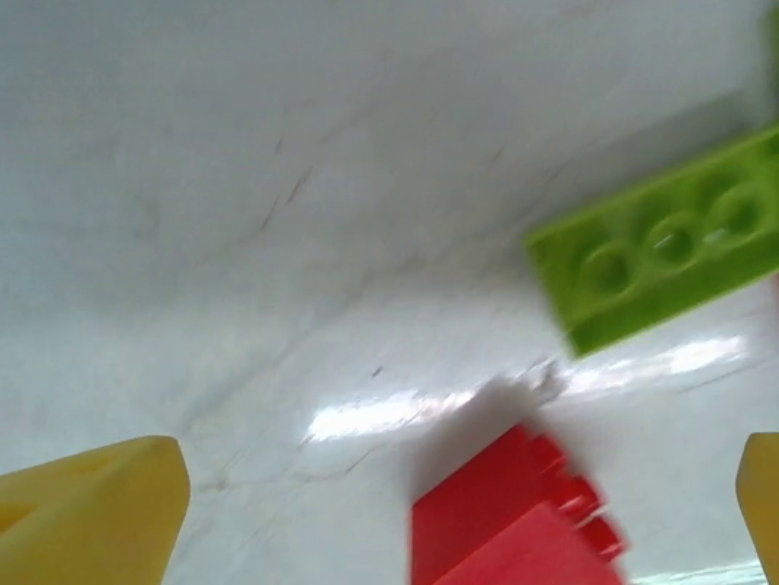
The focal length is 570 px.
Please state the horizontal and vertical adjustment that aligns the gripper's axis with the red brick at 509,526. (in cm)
The alignment correction needed for the red brick at 509,526 in the end effector's frame is 1.1 cm to the right and 3.5 cm down.
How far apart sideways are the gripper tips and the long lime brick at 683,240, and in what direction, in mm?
52 mm to the right to line up with the long lime brick at 683,240.
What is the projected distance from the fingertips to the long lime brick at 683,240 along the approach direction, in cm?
Close to 5.0 cm.
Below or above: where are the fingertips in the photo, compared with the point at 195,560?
The fingertips appear above the point at 195,560 in the photo.
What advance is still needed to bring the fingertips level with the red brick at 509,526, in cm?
Roughly 1.6 cm ahead of the tips.
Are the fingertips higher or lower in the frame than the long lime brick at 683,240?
The fingertips are lower in the frame.
